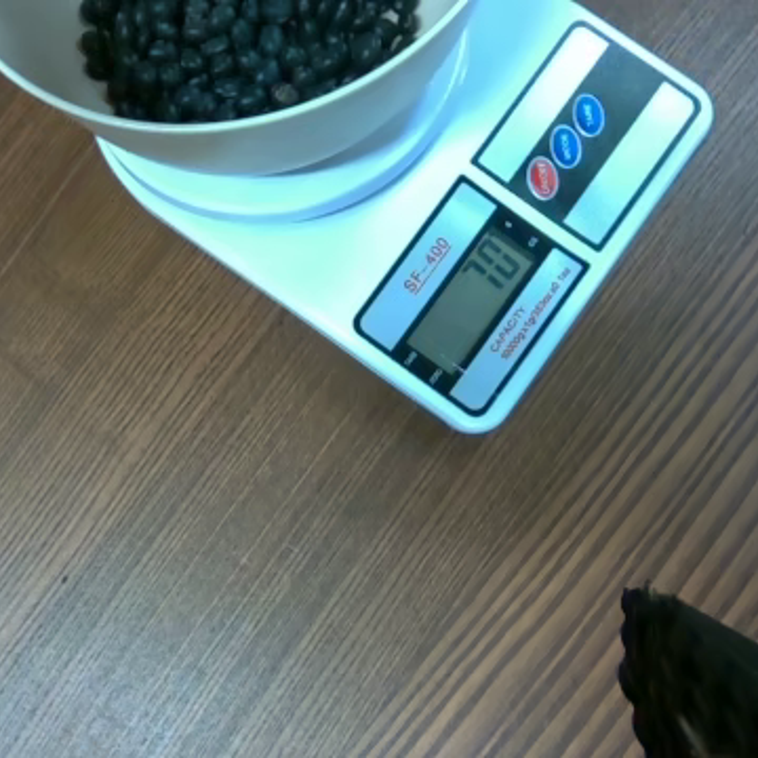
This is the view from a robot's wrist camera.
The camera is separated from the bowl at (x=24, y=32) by 8.1 in.
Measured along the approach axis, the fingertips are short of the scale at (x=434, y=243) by 6.5 in.
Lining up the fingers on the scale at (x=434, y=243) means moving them 1.6 in to the right and 0.4 in up.
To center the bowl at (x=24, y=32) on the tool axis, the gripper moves 3.5 in to the left and 3.0 in up.
